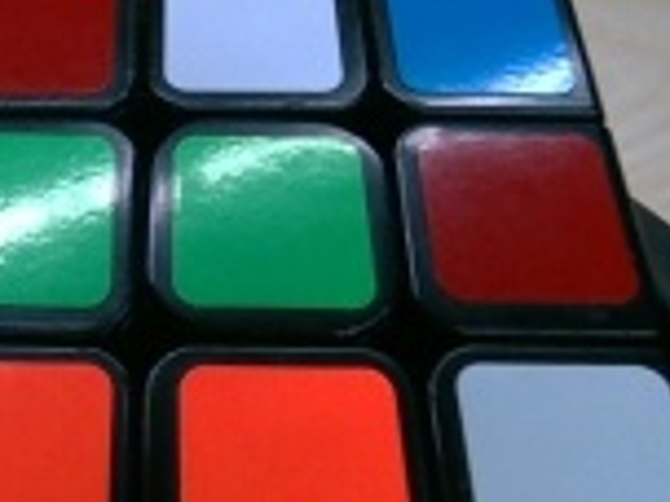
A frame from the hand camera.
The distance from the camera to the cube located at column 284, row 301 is 7.4 cm.
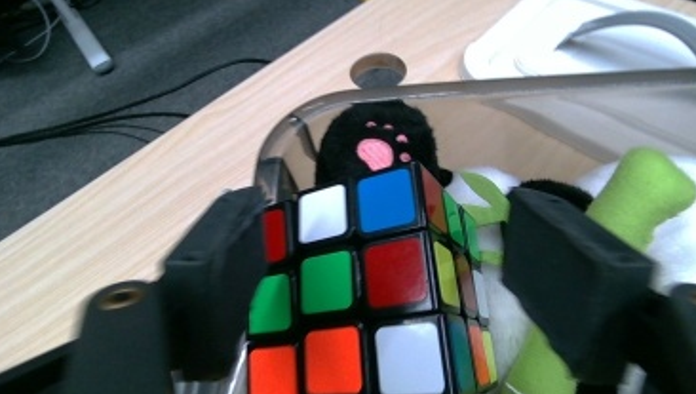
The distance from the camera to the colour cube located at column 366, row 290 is 9.3 cm.
